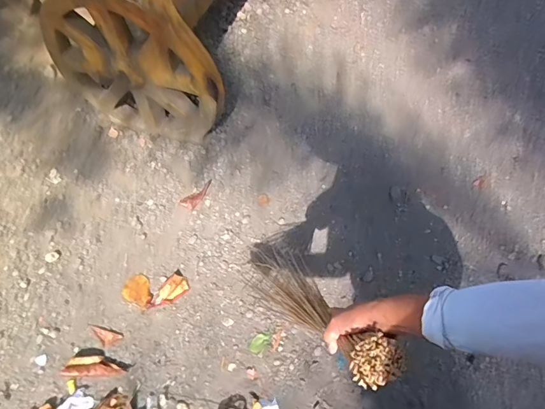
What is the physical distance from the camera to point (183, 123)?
1.62m

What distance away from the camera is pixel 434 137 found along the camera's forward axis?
163.6cm

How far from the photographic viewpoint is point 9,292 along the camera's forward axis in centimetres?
139.2

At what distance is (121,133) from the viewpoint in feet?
5.53

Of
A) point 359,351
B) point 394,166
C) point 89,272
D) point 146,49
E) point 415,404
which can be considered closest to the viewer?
point 359,351

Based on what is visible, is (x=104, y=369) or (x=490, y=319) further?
(x=104, y=369)

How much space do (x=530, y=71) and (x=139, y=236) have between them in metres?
1.71

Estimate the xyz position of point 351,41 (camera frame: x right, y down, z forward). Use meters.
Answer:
(0.359, -0.745, 1.906)

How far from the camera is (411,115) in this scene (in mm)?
1714

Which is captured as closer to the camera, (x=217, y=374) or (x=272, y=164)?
(x=217, y=374)

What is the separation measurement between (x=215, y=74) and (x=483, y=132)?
105.2 centimetres

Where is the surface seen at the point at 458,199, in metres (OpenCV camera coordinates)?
(0.661, -0.019, 1.487)

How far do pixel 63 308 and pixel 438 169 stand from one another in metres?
1.39

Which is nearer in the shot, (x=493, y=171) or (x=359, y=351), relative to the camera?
(x=359, y=351)

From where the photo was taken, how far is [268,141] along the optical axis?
1.64 meters

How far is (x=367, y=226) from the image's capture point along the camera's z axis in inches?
57.25

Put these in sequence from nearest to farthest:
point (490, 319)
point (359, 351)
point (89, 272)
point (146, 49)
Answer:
point (490, 319) < point (359, 351) < point (146, 49) < point (89, 272)

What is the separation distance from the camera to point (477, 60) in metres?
1.81

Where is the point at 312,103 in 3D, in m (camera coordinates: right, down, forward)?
(0.169, -0.423, 1.751)

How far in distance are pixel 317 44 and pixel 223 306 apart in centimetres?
125.8

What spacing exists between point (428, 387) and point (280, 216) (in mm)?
700

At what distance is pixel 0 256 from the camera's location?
4.788 feet

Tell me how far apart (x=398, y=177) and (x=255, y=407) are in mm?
925
